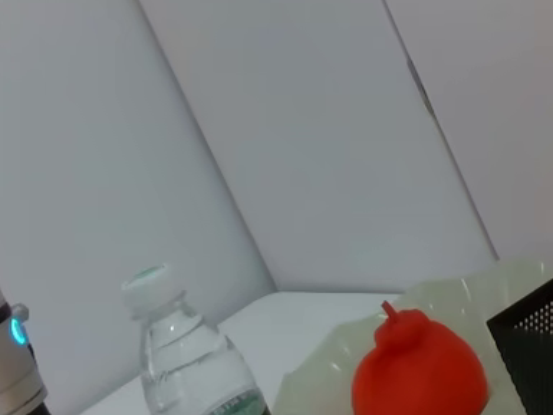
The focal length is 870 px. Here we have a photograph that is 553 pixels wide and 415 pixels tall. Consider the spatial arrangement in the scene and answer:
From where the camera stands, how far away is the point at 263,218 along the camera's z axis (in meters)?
1.00

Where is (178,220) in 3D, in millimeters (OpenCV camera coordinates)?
(-114, 15, 1011)

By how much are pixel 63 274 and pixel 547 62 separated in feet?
1.90

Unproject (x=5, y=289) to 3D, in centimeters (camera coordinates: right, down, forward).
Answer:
(-28.2, 8.5, 91.1)

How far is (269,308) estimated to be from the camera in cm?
98.5

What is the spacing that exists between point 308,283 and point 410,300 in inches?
13.65

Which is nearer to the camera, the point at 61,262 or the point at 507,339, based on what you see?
the point at 507,339

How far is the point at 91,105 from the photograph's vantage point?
37.95 inches

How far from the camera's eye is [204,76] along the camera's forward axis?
953 millimetres

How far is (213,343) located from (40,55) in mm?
560

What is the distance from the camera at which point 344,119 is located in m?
0.78

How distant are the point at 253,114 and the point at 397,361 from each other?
1.368ft

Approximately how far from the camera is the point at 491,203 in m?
0.67

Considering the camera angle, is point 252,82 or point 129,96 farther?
point 129,96

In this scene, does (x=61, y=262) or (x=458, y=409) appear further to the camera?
(x=61, y=262)

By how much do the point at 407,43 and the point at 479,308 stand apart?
8.13 inches

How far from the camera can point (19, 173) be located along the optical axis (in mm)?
922

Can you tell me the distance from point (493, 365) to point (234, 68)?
43.6cm

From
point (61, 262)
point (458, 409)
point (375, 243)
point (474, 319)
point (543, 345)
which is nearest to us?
point (543, 345)

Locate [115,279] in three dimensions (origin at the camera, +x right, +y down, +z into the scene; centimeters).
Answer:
(-17.9, 8.0, 97.1)

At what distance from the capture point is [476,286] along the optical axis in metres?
0.62

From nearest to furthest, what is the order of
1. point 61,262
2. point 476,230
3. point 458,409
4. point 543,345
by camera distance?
point 543,345
point 458,409
point 476,230
point 61,262

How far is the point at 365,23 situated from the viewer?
0.69m
